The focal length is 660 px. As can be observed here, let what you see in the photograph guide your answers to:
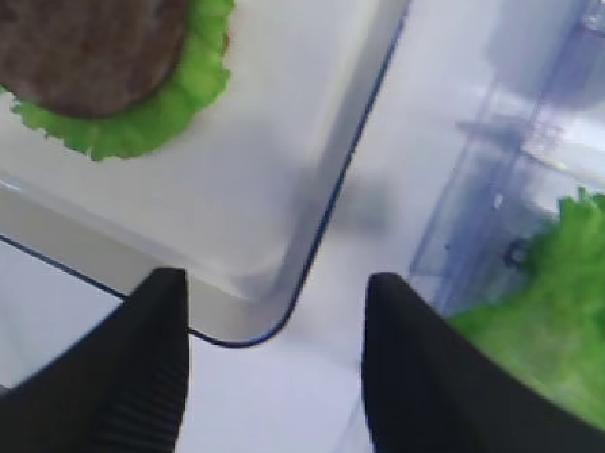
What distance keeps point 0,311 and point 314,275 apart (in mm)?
167

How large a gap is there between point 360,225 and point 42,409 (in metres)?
0.202

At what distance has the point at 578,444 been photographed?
2.73 inches

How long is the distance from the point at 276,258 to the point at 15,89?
0.123m

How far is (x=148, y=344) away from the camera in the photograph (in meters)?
0.091

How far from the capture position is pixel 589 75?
0.227 metres

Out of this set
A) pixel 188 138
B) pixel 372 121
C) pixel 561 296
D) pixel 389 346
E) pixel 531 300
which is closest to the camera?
pixel 389 346

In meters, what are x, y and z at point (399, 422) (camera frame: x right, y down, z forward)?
(0.014, 0.028, 0.098)

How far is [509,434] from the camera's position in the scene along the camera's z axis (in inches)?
2.79

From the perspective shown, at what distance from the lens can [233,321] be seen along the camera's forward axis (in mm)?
281

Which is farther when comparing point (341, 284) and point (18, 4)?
point (341, 284)

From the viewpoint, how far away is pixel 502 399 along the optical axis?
7.9cm

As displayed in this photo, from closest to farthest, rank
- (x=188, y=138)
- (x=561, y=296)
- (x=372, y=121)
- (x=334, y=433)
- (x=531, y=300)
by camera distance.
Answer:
(x=561, y=296)
(x=531, y=300)
(x=372, y=121)
(x=188, y=138)
(x=334, y=433)

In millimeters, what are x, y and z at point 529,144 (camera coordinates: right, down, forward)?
(82, -30, 239)

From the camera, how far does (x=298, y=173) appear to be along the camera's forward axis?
0.875 feet

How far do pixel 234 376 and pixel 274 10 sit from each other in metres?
0.161

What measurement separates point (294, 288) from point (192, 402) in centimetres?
8.5

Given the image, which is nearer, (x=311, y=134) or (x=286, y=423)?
(x=311, y=134)

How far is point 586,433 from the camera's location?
72mm

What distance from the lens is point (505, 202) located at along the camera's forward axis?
0.247m

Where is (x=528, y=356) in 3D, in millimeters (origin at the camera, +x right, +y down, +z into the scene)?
(68, 39, 207)

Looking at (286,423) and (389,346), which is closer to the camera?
(389,346)

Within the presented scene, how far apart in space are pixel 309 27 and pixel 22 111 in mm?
126
